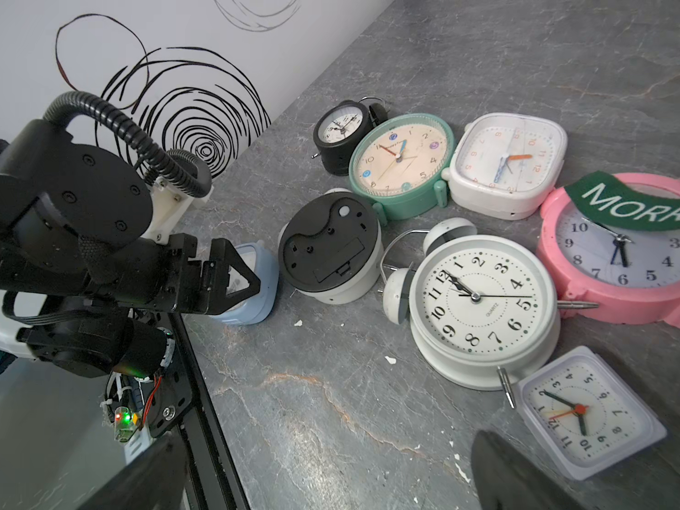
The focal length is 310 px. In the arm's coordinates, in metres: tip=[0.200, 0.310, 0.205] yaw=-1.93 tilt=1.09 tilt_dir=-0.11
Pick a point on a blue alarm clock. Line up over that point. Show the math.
Blue alarm clock: pixel (266, 291)
Spot straight below the gripper: (431, 472)
Error right in the picture ~ -0.153 m
Error up in the picture ~ 0.168 m
Picture right, in the arm's axes = (cos(yaw), sin(yaw)) = (cos(-1.93), sin(-1.93)) = (-0.352, -0.936)
Picture up, in the arm's axes = (-sin(yaw), cos(yaw)) = (0.936, -0.352)
Move = error right * picture right + error up * picture up = -0.153 * (-0.352, -0.936) + 0.168 * (0.936, -0.352) = (0.211, 0.084) m
Target = tip + move = (0.200, 0.310) + (0.211, 0.084) = (0.411, 0.394) m
Length of the move = sqrt(0.211**2 + 0.084**2) = 0.227 m
Already lined up (within 0.02 m)? 0.227 >= 0.02, so no
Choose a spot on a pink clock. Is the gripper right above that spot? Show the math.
Pink clock: pixel (630, 257)
Spot straight below the gripper: (431, 472)
Error right in the picture ~ 0.171 m
Error up in the picture ~ 0.126 m
Picture right, in the arm's axes = (cos(yaw), sin(yaw)) = (cos(-1.93), sin(-1.93)) = (-0.352, -0.936)
Picture up, in the arm's axes = (-sin(yaw), cos(yaw)) = (0.936, -0.352)
Move = error right * picture right + error up * picture up = 0.171 * (-0.352, -0.936) + 0.126 * (0.936, -0.352) = (0.058, -0.204) m
Target = tip + move = (0.200, 0.310) + (0.058, -0.204) = (0.258, 0.106) m
Length of the move = sqrt(0.058**2 + (-0.204)**2) = 0.212 m
Lined up (within 0.02 m)? 0.212 >= 0.02, so no
